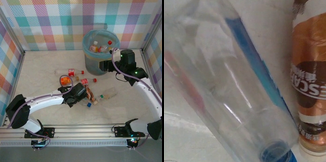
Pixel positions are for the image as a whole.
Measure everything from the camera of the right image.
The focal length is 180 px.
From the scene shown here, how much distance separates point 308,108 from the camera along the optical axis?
0.506 feet

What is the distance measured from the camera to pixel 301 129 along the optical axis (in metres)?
0.18

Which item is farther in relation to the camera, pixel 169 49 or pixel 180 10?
pixel 180 10

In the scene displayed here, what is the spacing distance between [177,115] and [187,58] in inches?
2.95

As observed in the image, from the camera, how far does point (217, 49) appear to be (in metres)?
0.10

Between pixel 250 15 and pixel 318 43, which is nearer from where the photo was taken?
pixel 318 43

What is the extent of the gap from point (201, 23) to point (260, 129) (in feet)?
0.25

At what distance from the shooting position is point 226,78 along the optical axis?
103 millimetres

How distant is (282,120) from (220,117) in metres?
0.04

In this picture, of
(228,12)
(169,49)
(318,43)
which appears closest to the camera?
(169,49)

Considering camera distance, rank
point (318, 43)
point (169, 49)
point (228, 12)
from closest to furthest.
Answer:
point (169, 49) < point (318, 43) < point (228, 12)

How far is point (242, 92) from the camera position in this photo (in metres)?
0.11

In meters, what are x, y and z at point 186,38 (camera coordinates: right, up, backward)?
(-0.029, 0.021, -0.090)

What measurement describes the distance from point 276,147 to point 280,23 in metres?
0.10

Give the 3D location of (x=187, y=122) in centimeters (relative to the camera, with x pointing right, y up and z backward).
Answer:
(-4.9, -3.5, -15.6)

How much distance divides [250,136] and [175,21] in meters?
0.10

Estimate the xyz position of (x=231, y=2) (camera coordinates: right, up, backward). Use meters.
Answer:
(-0.010, 0.063, -0.142)

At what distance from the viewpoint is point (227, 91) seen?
106 millimetres

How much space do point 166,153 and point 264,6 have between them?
0.15 metres

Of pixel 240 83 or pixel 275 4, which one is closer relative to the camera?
pixel 240 83

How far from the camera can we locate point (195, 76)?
98mm

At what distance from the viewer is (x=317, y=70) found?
5.12 inches

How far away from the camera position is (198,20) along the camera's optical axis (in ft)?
0.29
